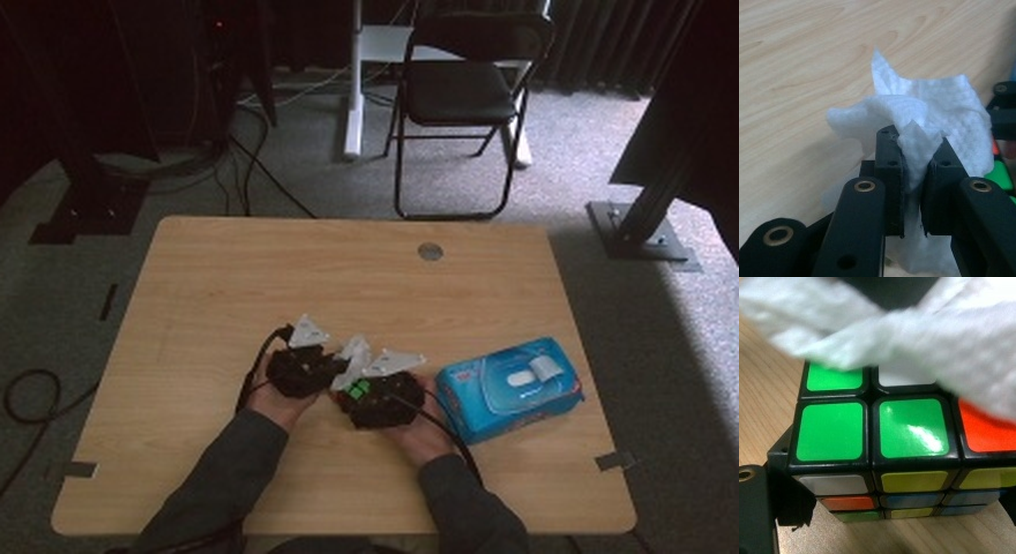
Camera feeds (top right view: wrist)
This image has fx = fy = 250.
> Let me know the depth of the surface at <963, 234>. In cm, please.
7.0cm
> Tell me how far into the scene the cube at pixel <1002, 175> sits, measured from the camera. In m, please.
0.100m
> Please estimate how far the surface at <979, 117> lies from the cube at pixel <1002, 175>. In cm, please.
2.7cm
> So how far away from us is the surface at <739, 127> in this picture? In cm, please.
18.0cm
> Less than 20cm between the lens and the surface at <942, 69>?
no
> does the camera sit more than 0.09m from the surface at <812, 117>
yes
